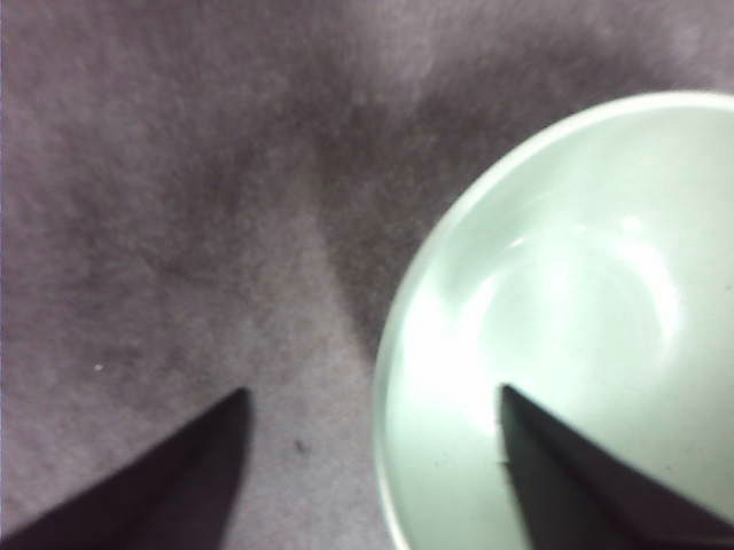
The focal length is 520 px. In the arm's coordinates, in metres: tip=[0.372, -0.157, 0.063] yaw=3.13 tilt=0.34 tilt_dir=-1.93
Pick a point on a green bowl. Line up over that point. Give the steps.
Green bowl: at (571, 281)
Where the gripper would land: (379, 400)
Error right in the image ≈ 0.062 m
Error up in the image ≈ 0.026 m
Image right, in the arm's axes = (cos(yaw), sin(yaw)) = (cos(3.13), sin(3.13)) = (-1.000, 0.012)
Image up, in the arm's axes = (-sin(yaw), cos(yaw)) = (-0.012, -1.000)
Move = error right × image right + error up × image up = 0.062 × (-1.000, 0.012) + 0.026 × (-0.012, -1.000) = (-0.062, -0.025) m
Goal = tip + move = (0.372, -0.157) + (-0.062, -0.025) = (0.310, -0.182) m
Length of the move = √((-0.062)² + (-0.025)²) = 0.067 m
Lined up before moving (within 0.02 m)? 0.067 ≥ 0.02, so no
